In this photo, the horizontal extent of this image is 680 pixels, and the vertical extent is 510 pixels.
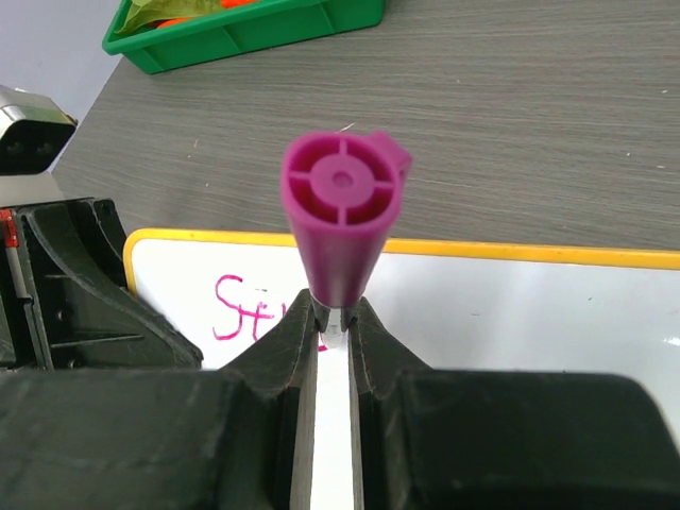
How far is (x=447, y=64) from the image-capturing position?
38.6cm

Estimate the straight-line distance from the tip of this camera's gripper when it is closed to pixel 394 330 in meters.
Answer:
0.047

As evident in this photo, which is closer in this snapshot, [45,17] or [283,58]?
[283,58]

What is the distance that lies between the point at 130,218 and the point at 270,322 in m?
0.342

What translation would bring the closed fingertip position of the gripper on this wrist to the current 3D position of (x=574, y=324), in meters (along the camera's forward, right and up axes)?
(0.006, 0.090, -0.008)

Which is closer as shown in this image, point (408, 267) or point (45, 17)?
point (408, 267)

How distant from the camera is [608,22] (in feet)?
1.123

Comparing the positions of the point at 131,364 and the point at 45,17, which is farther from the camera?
the point at 45,17

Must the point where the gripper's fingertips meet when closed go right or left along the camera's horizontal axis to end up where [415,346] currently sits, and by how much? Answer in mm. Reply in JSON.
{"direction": "right", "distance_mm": 35}

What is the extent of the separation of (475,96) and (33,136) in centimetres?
32.5

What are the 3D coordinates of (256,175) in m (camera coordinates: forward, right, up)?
(0.423, -0.086, 0.080)

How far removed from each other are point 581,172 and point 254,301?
25.5 cm

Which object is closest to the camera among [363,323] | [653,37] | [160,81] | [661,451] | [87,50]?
[661,451]

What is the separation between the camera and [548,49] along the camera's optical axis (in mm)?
353

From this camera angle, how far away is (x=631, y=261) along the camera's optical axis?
0.144 meters

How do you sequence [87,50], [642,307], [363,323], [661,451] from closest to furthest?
[661,451] → [363,323] → [642,307] → [87,50]

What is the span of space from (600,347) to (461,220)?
0.599 ft

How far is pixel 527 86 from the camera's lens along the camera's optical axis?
347 mm

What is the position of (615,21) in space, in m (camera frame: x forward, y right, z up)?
(0.340, 0.227, 0.192)

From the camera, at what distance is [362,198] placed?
0.173ft

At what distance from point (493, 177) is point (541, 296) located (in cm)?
19.3

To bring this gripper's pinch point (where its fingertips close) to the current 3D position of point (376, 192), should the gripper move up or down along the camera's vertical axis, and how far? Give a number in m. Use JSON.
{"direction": "up", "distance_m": 0.026}

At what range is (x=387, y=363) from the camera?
0.274 feet

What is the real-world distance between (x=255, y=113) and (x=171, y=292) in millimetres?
289

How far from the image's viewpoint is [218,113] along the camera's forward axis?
0.482 metres

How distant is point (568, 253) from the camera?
0.493ft

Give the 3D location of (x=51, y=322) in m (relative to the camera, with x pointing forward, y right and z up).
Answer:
(0.222, -0.157, -0.037)
